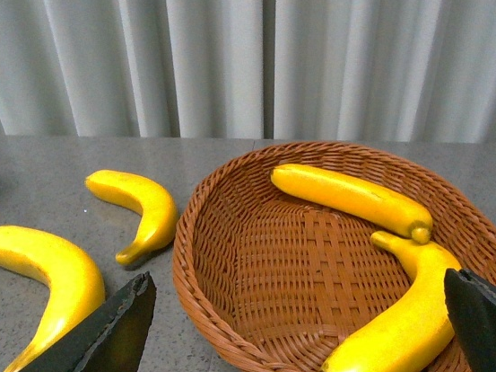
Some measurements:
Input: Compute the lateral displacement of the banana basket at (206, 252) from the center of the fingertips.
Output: Left 5.3 cm.
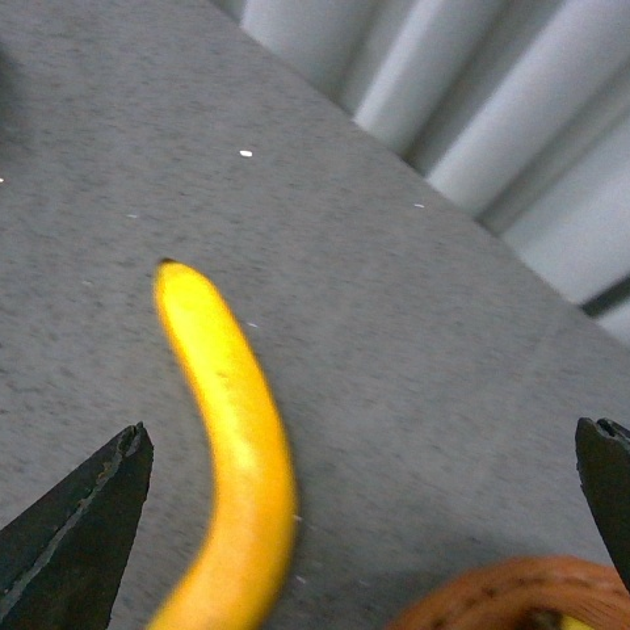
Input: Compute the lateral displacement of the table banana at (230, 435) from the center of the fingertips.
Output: Left 4.1 cm.
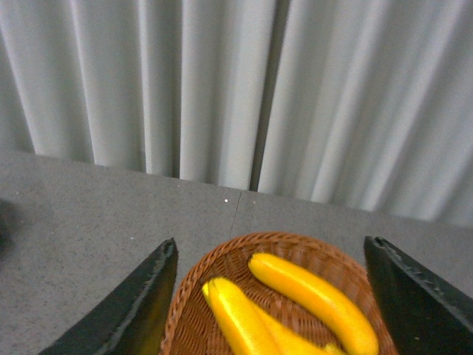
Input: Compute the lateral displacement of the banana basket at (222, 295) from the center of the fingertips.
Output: Left 2.4 cm.
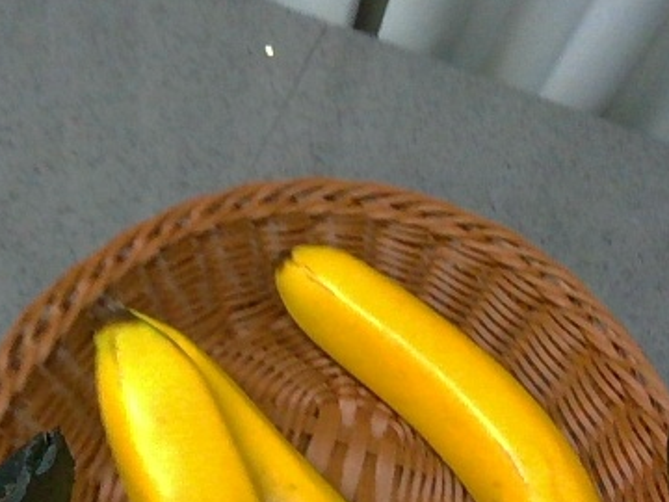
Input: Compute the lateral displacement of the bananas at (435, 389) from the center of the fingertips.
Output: Right 5.0 cm.
